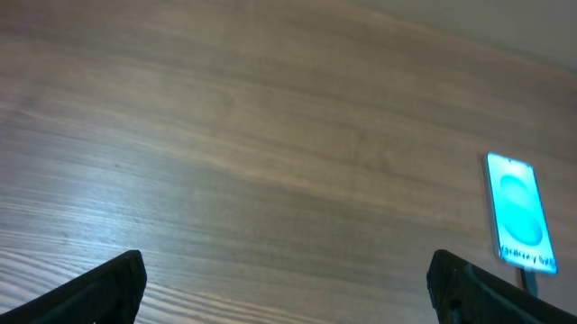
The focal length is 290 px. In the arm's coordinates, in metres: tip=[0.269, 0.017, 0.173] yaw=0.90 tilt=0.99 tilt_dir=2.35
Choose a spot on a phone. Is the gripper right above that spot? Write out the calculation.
Phone: at (524, 246)
Going straight down, the gripper lands at: (247, 304)
Gap right in the image ≈ 0.315 m
Gap up in the image ≈ 0.066 m
Image right, in the arm's axes = (cos(yaw), sin(yaw)) = (cos(0.90), sin(0.90)) = (0.622, 0.783)
Image up, in the arm's axes = (-sin(yaw), cos(yaw)) = (-0.783, 0.622)
Move = gap right × image right + gap up × image up = 0.315 × (0.622, 0.783) + 0.066 × (-0.783, 0.622) = (0.144, 0.288) m
New position = tip + move = (0.269, 0.017) + (0.144, 0.288) = (0.413, 0.305) m
Length of the move = √(0.144² + 0.288²) = 0.322 m
Lined up (within 0.02 m)? 0.322 ≥ 0.02, so no
